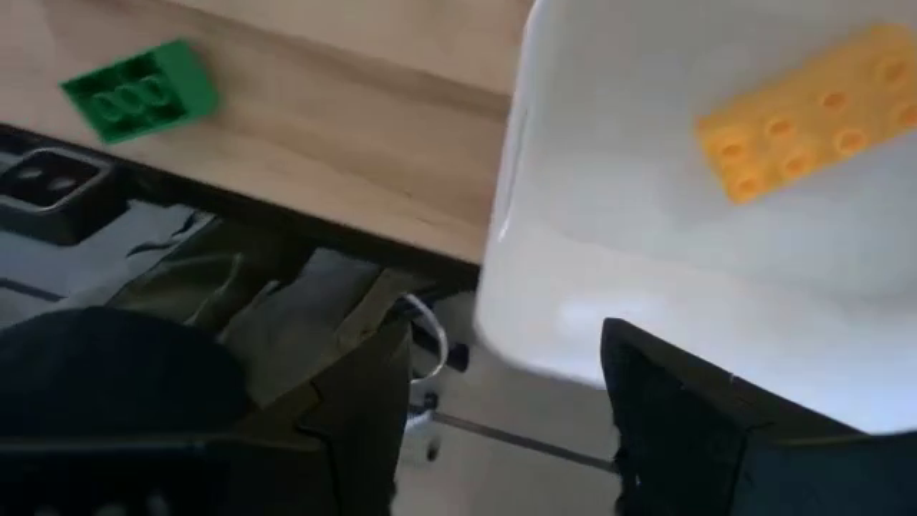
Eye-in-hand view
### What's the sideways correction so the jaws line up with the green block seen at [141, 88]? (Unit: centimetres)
15.8 centimetres left, more or less.

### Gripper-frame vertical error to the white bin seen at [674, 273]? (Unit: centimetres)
Go 3.1 centimetres down.

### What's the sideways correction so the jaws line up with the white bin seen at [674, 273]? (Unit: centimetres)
9.0 centimetres right, more or less.

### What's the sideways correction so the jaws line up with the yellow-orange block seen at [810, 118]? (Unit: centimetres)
11.9 centimetres right, more or less.

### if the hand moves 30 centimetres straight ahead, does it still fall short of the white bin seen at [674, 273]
No.

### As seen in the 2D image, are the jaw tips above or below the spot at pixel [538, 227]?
The jaw tips appear below the spot at pixel [538, 227] in the 2D image.

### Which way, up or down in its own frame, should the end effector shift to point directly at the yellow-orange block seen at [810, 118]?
You'd move up.

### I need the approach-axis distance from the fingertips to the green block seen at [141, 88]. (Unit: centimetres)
That'd be 12.5 centimetres.

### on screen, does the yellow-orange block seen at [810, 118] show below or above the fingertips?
In the shot, the yellow-orange block seen at [810, 118] is above the fingertips.

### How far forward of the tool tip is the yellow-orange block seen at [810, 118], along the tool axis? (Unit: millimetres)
Roughly 87 millimetres.

